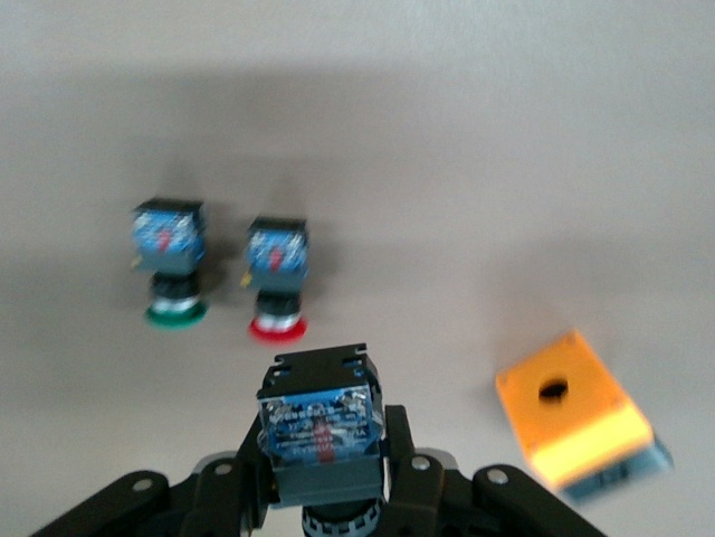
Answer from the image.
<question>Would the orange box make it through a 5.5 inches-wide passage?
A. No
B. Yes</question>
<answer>B. Yes</answer>
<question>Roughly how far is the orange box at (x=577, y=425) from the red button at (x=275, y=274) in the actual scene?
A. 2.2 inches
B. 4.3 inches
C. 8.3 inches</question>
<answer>C. 8.3 inches</answer>
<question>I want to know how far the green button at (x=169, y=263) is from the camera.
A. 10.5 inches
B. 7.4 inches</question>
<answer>A. 10.5 inches</answer>
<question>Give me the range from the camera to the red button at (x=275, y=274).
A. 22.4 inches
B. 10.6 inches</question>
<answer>B. 10.6 inches</answer>
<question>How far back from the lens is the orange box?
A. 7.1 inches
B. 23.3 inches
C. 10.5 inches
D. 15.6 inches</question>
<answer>C. 10.5 inches</answer>
